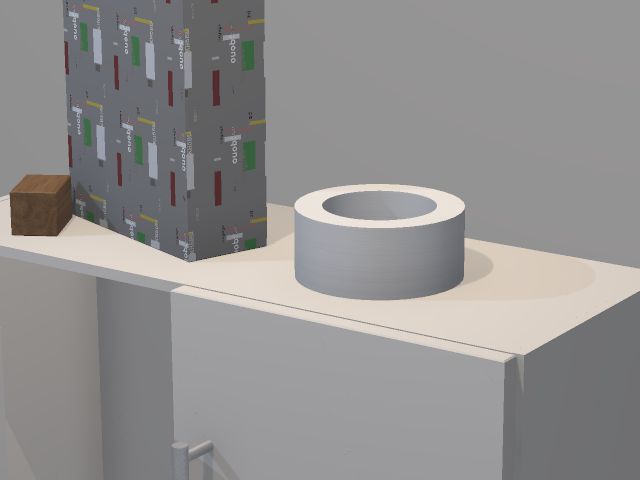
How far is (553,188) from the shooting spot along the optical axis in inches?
178.91

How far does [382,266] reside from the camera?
4.204 ft

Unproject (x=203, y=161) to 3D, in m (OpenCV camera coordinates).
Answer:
(-0.079, -0.053, 1.359)

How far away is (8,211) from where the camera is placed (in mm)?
1501

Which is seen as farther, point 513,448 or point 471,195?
point 471,195

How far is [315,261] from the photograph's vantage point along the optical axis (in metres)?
1.300

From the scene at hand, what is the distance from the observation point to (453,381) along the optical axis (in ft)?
3.933

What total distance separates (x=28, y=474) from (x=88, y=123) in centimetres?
31.9

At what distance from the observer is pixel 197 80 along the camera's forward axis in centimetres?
134.2

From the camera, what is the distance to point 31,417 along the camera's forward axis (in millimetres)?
1597

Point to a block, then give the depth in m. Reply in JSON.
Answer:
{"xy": [41, 205], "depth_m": 1.429}

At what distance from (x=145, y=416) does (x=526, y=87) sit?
2.961 m

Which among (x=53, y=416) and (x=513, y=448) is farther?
(x=53, y=416)

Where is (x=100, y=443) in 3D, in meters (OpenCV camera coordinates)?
(-0.182, 0.169, 1.675)

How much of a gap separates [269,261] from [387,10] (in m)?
3.214

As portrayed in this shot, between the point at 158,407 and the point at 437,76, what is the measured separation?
298.6cm

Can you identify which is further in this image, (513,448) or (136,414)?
(136,414)

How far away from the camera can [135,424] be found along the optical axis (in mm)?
1649
